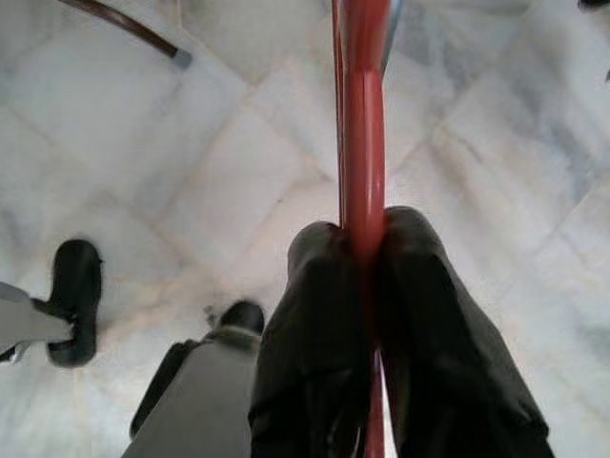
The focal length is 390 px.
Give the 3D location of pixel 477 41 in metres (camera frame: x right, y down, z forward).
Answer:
(0.303, -0.319, 0.668)

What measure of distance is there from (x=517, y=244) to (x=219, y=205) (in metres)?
0.516

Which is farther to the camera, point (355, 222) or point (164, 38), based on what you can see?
point (164, 38)

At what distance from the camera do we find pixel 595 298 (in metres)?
0.671

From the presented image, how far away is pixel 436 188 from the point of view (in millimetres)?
648

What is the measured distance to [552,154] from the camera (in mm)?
675

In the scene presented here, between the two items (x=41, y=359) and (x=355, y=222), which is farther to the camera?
(x=41, y=359)

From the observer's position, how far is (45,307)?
50.5cm

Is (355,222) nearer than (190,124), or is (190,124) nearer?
(355,222)

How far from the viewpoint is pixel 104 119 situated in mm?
604

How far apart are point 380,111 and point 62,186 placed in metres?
0.658

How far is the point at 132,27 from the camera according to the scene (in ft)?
1.789

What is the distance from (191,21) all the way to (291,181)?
0.312 metres

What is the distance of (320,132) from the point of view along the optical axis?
63.1 centimetres

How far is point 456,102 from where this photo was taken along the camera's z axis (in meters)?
0.658

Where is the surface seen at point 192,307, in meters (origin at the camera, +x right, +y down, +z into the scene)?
(-0.183, 0.137, 0.601)

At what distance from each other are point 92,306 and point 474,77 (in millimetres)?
736
